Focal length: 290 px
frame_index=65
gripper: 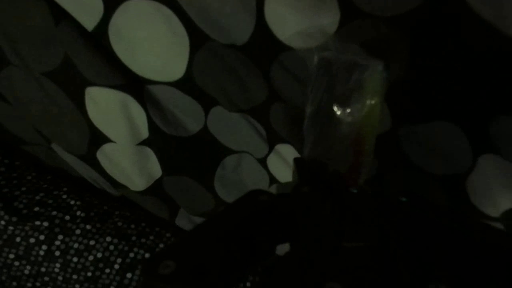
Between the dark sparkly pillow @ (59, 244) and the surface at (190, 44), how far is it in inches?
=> 9.2
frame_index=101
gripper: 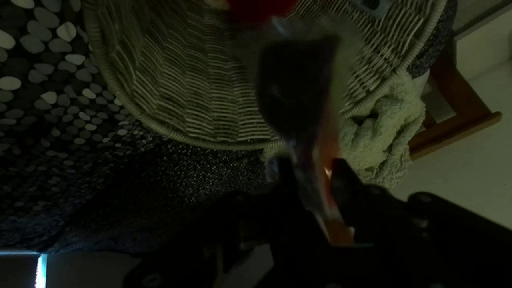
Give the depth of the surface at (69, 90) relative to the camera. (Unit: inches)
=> 20.0
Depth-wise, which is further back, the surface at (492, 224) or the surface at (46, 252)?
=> surface at (46, 252)
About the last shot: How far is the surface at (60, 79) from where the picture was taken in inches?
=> 19.1
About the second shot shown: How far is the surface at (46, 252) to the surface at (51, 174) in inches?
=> 23.9
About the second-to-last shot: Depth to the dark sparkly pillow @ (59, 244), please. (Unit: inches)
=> 11.1
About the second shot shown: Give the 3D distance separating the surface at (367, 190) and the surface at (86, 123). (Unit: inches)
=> 23.7
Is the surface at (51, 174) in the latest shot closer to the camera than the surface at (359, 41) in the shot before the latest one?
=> no
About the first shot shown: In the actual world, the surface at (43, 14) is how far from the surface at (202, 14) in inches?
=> 4.5
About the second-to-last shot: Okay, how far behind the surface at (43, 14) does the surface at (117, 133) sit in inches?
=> 1.9
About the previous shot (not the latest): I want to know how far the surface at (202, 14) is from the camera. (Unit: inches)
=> 7.2
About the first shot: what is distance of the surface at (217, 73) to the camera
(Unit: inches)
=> 8.1
